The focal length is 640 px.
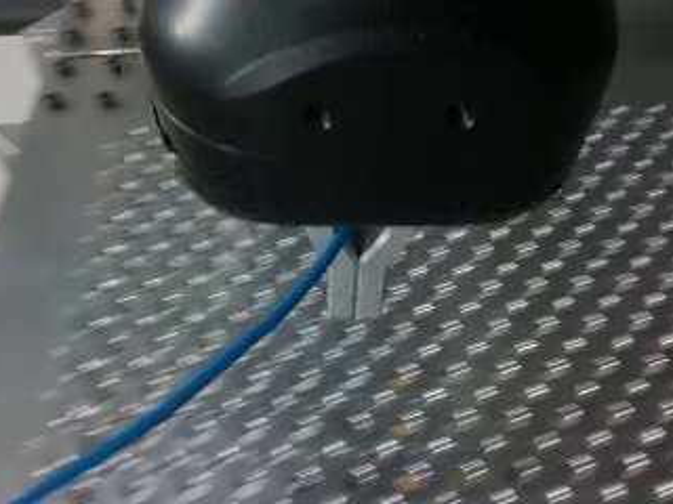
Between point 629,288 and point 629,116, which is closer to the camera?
point 629,288

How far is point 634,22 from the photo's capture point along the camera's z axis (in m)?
0.405

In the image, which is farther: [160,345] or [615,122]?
[615,122]

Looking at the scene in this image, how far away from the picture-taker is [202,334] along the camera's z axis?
0.879 feet

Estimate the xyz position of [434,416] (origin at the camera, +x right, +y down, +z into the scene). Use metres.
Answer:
(0.038, 0.064, 0.249)

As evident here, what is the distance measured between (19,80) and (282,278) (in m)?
0.270

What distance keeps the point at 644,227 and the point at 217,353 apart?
0.206 metres

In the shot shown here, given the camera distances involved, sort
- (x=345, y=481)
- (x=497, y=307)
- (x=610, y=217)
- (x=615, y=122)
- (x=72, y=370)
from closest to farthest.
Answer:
(x=345, y=481)
(x=72, y=370)
(x=497, y=307)
(x=610, y=217)
(x=615, y=122)

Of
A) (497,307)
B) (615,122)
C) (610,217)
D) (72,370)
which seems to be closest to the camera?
(72,370)

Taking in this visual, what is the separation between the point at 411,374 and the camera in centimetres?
25.9

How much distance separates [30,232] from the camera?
30.1cm

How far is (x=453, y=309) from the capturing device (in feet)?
0.913

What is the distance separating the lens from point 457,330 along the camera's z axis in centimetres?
27.2

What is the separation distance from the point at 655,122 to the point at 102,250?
0.292 m

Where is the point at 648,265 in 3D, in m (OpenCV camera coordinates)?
(0.140, 0.006, 0.294)

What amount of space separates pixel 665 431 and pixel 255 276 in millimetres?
176

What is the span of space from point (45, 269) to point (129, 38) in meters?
0.174

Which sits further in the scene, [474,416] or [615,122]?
[615,122]

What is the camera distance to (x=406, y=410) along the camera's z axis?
0.819 feet

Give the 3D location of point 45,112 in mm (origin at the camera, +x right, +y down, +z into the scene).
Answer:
(-162, -78, 352)

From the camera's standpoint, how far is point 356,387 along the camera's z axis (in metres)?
0.255

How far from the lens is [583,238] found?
30.3cm
